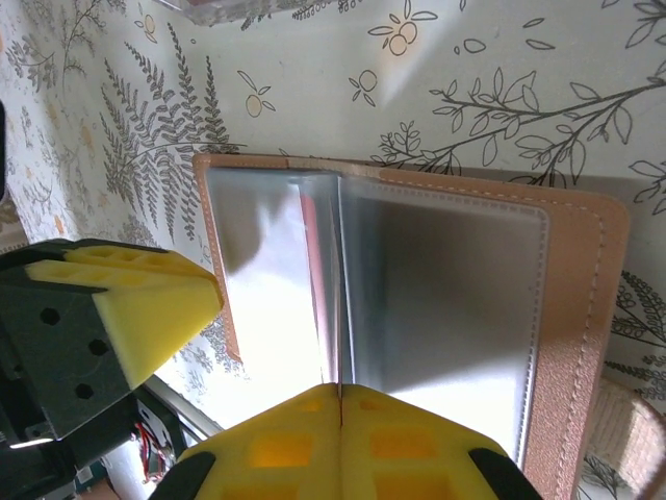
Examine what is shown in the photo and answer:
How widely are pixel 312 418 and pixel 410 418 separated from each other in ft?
0.058

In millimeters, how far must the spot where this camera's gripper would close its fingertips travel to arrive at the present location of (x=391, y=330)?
38

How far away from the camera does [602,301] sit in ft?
0.256

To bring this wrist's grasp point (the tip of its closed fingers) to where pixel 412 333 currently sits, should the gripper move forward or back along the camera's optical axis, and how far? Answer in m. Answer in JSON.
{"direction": "forward", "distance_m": 0.026}

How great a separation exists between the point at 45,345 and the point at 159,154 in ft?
0.363

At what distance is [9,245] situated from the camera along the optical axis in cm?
55.3

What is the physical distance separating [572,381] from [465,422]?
0.039m

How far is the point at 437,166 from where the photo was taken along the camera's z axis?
107mm

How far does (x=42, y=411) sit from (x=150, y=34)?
6.23 inches

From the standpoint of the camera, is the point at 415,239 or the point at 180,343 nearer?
the point at 415,239

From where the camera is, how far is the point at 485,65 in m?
0.091

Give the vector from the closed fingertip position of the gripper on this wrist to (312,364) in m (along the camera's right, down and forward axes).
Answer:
(-0.010, 0.008, 0.061)

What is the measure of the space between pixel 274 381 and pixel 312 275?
7.3 cm

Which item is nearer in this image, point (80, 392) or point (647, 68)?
point (647, 68)

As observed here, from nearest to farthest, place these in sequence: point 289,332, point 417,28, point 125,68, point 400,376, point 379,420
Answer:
1. point 379,420
2. point 417,28
3. point 400,376
4. point 289,332
5. point 125,68

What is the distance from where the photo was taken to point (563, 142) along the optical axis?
86mm

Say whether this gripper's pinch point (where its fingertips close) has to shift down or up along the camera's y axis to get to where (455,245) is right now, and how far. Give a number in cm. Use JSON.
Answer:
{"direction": "up", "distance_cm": 3.7}

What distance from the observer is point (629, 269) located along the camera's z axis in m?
0.085

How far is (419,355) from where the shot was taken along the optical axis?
12.0 centimetres

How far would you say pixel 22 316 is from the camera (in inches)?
5.04

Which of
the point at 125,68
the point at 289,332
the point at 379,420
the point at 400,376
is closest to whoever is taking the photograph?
the point at 379,420

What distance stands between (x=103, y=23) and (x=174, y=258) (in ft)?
0.427

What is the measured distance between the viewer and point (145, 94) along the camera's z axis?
7.74 inches

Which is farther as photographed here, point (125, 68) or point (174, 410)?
point (174, 410)

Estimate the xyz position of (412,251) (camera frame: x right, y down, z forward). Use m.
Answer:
(0.021, 0.001, 0.111)

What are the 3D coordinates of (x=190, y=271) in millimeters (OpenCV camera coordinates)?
(-58, 9, 161)

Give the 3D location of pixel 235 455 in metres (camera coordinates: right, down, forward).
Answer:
(-0.016, 0.032, 0.063)
